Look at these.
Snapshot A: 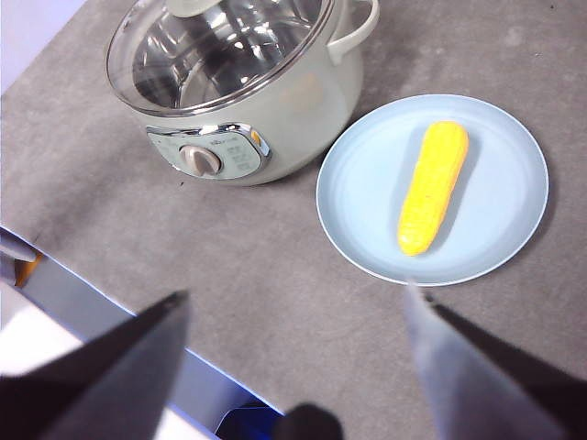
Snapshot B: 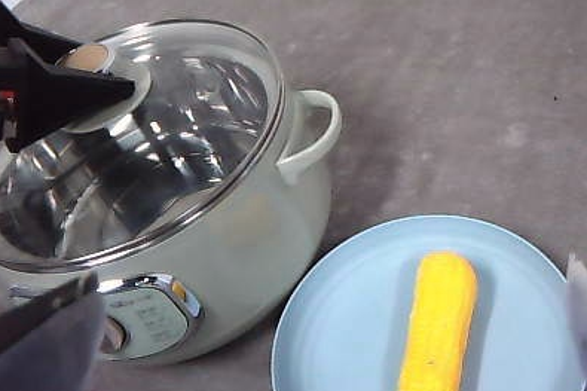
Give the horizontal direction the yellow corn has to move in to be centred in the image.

left

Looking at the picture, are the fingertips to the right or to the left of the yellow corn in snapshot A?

left

